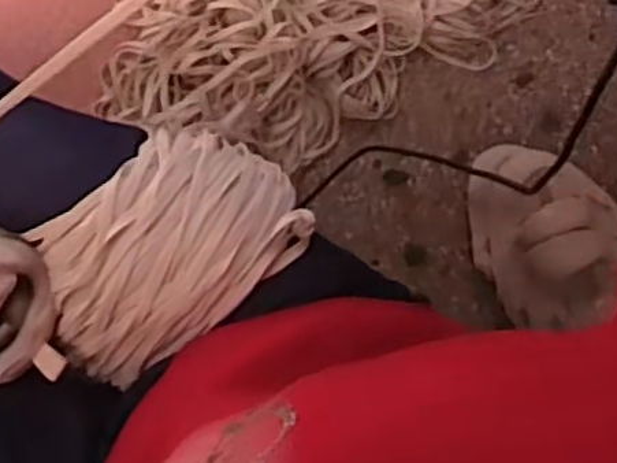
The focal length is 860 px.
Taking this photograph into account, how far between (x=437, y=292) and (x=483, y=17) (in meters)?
0.351

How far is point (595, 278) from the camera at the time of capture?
0.983m

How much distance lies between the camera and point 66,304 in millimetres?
574

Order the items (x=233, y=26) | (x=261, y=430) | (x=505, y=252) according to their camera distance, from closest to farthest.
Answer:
(x=261, y=430) < (x=233, y=26) < (x=505, y=252)

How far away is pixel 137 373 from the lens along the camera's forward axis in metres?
0.591

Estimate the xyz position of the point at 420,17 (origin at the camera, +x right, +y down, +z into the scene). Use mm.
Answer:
(134, -257, 1034)

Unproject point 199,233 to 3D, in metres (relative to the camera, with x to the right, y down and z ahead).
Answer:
(-0.071, 0.001, 0.556)

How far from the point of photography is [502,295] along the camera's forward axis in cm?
108.3

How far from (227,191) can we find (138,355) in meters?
0.126

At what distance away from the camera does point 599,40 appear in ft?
3.719

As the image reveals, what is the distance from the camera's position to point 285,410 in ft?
1.016

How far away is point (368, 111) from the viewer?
106.0 centimetres

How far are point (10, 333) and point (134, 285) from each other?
0.106 m

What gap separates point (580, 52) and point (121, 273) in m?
0.788

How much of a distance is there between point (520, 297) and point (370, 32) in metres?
0.371

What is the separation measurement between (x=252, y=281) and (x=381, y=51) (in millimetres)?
547

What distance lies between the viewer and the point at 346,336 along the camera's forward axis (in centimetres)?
53.9

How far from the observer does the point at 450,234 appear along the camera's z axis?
42.78 inches

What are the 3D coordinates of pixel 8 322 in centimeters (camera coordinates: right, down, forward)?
(-20.8, 6.3, 58.6)

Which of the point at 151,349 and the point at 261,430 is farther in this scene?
the point at 151,349

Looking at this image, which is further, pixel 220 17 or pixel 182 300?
pixel 220 17

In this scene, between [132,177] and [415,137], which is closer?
[132,177]

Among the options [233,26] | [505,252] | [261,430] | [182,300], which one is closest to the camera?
[261,430]
